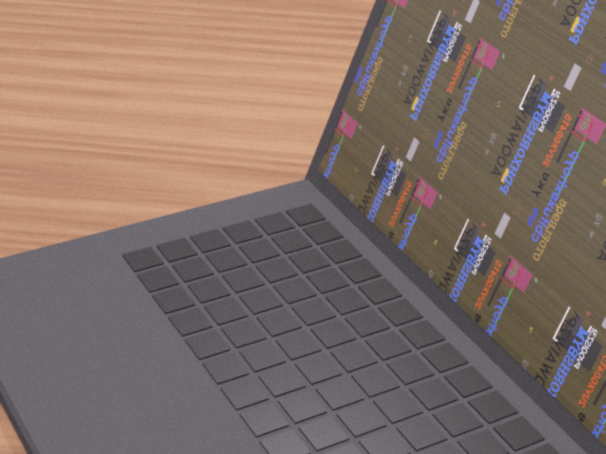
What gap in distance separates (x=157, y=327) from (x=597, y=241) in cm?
20.8

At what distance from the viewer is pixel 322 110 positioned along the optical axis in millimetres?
813

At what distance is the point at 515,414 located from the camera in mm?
565

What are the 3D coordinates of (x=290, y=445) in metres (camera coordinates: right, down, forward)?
(-0.005, 0.093, 0.541)

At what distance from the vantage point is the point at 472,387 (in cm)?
57.7

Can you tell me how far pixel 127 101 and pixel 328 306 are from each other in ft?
0.839

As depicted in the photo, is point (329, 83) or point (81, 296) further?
point (329, 83)

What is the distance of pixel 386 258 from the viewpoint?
25.97 inches

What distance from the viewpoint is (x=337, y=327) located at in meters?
0.609

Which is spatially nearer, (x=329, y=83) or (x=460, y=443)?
(x=460, y=443)

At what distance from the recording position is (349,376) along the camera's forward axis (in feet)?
1.907

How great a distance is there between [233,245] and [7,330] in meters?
0.128

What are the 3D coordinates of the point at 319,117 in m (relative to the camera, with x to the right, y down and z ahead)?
(0.010, -0.069, 0.805)

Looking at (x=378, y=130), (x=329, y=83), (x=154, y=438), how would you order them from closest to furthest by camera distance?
(x=154, y=438) < (x=378, y=130) < (x=329, y=83)

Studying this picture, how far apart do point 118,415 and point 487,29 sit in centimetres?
25.1

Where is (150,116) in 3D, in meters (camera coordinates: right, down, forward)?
(-0.096, -0.069, 0.797)

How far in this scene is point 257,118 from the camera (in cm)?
80.0

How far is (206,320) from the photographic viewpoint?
0.609m

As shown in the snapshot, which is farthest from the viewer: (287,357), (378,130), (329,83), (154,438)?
(329,83)

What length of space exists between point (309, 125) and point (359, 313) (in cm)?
20.8

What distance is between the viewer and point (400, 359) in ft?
1.939

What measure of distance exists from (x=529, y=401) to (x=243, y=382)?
12.9 cm
